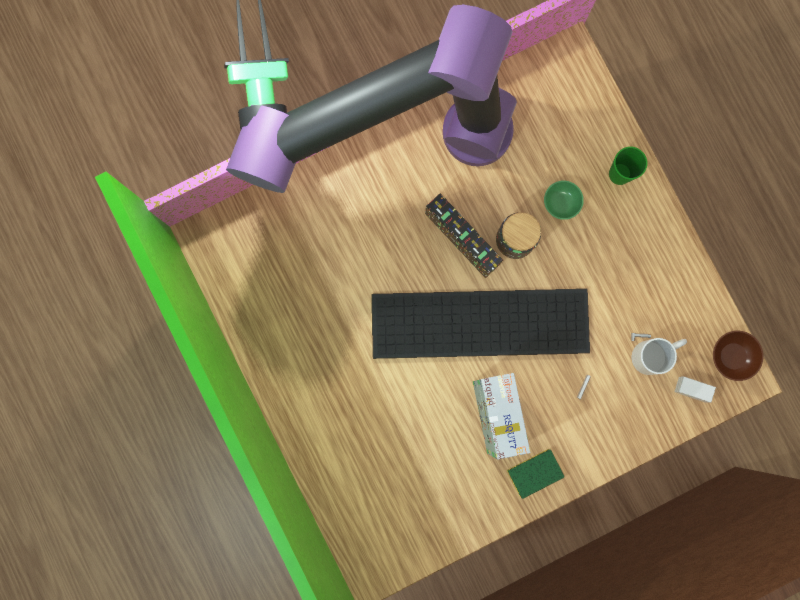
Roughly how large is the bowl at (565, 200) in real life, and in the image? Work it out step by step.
Actual size ≈ 7.8 cm
Edge pixels: (544, 200), (583, 200)
Apparent size = 583 - 544 = 39 px
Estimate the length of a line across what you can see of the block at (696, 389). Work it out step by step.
Actual size ≈ 7.2 cm
Edge pixels: (677, 383), (712, 395)
Apparent size = √((712 - 677)² + (395 - 383)²) = 37 px
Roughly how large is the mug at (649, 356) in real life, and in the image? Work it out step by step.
Actual size ≈ 8.6 cm
Edge pixels: (632, 356), (676, 356)
Apparent size = 676 - 632 = 44 px
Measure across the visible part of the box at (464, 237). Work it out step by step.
Actual size ≈ 17.9 cm
Edge pixels: (431, 202), (494, 269)
Apparent size = √((494 - 431)² + (269 - 202)²) = 92 px
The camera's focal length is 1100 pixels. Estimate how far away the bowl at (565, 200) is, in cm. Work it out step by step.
Depth = focal length × actual size / apparent size = 1100 × 7.8 / 39 = 220.0 cm
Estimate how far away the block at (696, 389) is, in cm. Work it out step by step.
Depth = focal length × actual size / apparent size = 1100 × 7.2 / 37 = 214.1 cm
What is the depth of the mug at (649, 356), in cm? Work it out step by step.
Depth = focal length × actual size / apparent size = 1100 × 8.6 / 44 = 215.0 cm
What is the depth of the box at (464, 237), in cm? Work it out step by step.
Depth = focal length × actual size / apparent size = 1100 × 17.9 / 92 = 214.0 cm
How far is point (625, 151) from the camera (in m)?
2.154
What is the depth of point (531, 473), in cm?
215.8
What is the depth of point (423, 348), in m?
2.191
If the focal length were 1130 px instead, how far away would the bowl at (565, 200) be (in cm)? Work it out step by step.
Depth = focal length × actual size / apparent size = 1130 × 7.8 / 39 = 226.0 cm
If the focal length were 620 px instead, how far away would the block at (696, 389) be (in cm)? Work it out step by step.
Depth = focal length × actual size / apparent size = 620 × 7.2 / 37 = 120.6 cm
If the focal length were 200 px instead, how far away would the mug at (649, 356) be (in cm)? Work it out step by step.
Depth = focal length × actual size / apparent size = 200 × 8.6 / 44 = 39.1 cm
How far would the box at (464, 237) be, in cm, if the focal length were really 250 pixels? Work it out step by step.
Depth = focal length × actual size / apparent size = 250 × 17.9 / 92 = 48.6 cm
